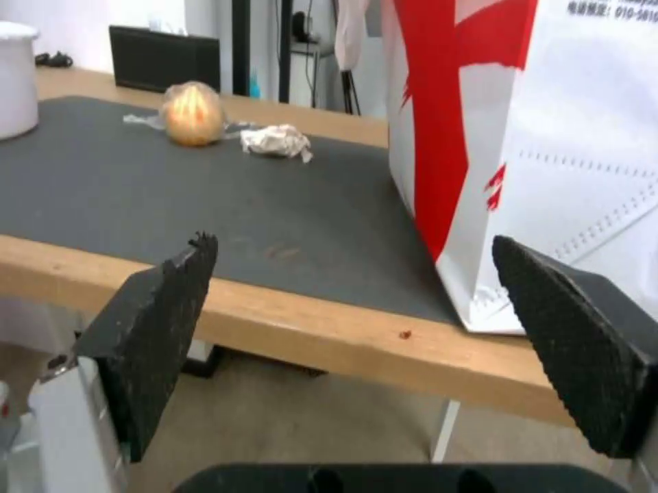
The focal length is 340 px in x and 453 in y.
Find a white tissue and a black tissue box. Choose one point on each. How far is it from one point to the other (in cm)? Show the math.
White tissue: at (275, 139), depth ≈ 46.8 cm
Black tissue box: at (151, 60), depth ≈ 73.6 cm
Offset across the image ≈ 37.3 cm
Depth offset = 73.6 - 46.8 = 26.8 cm
Distance = sqrt(offset across the image^2 + depth offset^2) = sqrt(37.3^2 + 26.8^2) = 45.9 cm
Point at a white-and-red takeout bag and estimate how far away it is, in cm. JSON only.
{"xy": [521, 101], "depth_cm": 18.6}
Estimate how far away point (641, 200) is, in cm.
19.8
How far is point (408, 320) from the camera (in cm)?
23.5
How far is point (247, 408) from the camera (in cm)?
116.6
